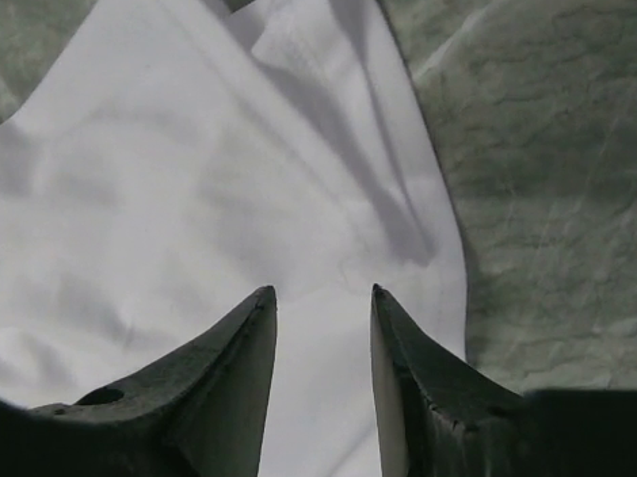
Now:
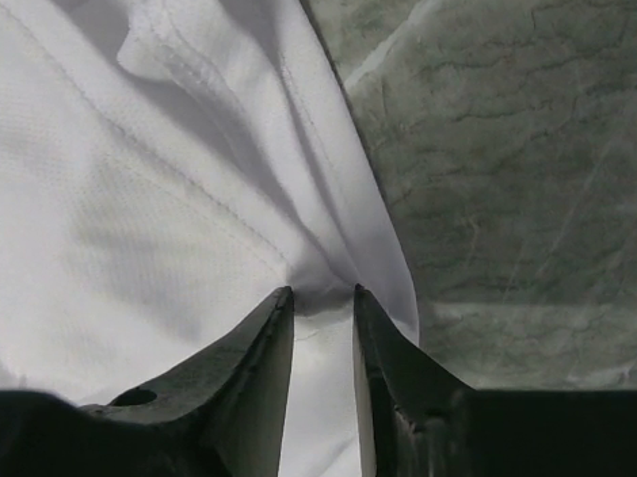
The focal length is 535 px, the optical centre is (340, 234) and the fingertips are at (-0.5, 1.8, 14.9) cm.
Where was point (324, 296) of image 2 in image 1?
[388, 253]
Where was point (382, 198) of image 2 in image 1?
[439, 168]
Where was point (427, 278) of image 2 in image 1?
[473, 238]
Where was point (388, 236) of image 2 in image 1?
[442, 201]
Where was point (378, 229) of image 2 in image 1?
[435, 195]
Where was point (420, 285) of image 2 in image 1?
[468, 244]
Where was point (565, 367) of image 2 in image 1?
[591, 318]
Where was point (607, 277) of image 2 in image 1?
[621, 232]
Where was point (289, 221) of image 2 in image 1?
[362, 188]
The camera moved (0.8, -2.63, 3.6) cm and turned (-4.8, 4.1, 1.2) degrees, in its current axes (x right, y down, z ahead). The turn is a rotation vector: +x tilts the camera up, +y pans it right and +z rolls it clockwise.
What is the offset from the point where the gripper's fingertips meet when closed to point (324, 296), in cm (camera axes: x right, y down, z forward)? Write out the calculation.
In image 1: (388, 253)
Lens distortion: small
Corrected for the turn = (388, 253) rotated by (4.8, -4.1, -1.2) degrees = (350, 208)
Shift in y = 208 − 296 = -88 px
Pixels from centre = 208 − 234 = -26 px
Depth = (focal length × move down − pixels from centre × move ahead) / shift = (535 × (-2.63) − (-26) × 3.6) / (-88) = (-1407.05 − (-93.6)) / (-88) = -1313.45 / (-88) = 14.9 cm
Right of the camera = (x − centre x) × depth / focal length = (324 − 340) × 14.9 / 535 = -0.4 cm
Down from the camera = (y − centre y) × depth / focal length = (296 − 234) × 14.9 / 535 = 1.7 cm
From the fingertips = (right, down, depth) − fingertips = (-0.4, 1.7, 14.9) − (-0.5, 1.8, 14.9) = (0.1, -0.1, 0.0) cm
If I closed now, would that point be between the fingertips? yes
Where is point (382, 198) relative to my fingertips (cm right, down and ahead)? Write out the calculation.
In image 1: (439, 168)
Lens distortion: small
Corrected for the turn = (439, 168) rotated by (4.8, -4.1, -1.2) degrees = (399, 121)
Shift in y = 121 − 198 = -77 px
Pixels from centre = 121 − 234 = -113 px
Depth = (focal length × move down − pixels from centre × move ahead) / shift = (535 × (-2.63) − (-113) × 3.6) / (-77) = (-1407.05 − (-406.8)) / (-77) = -1000.25 / (-77) = 13.0 cm
Right of the camera = (x − centre x) × depth / focal length = (382 − 340) × 13.0 / 535 = 1.0 cm
Down from the camera = (y − centre y) × depth / focal length = (198 − 234) × 13.0 / 535 = -0.9 cm
From the fingertips = (right, down, depth) − fingertips = (1.0, -0.9, 13.0) − (-0.5, 1.8, 14.9) = (1.5, -2.7, -1.9) cm
If I closed now, would that point be between the fingertips? no
